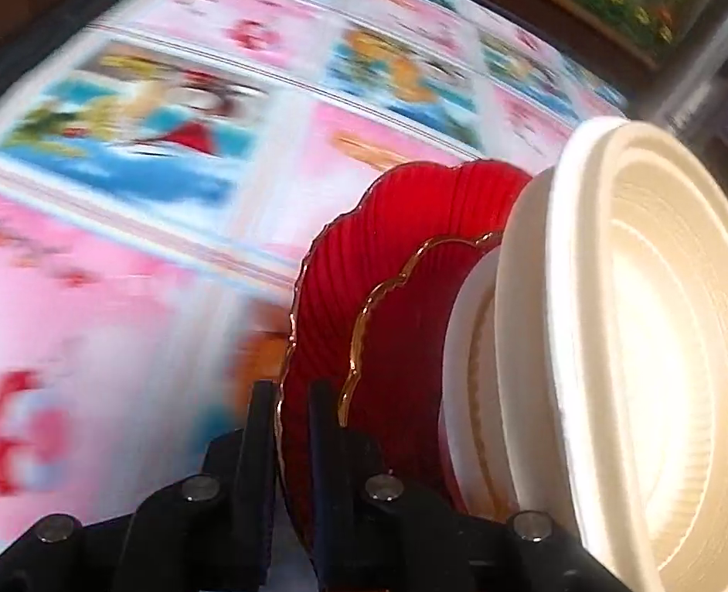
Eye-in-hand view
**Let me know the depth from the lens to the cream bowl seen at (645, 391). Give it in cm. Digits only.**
15.6

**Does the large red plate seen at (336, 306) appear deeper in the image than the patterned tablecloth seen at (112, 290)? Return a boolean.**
False

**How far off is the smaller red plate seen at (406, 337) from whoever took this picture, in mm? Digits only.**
141

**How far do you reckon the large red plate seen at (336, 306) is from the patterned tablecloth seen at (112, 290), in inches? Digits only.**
3.6

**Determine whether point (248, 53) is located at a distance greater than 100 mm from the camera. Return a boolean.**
True

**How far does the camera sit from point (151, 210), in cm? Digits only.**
19.0

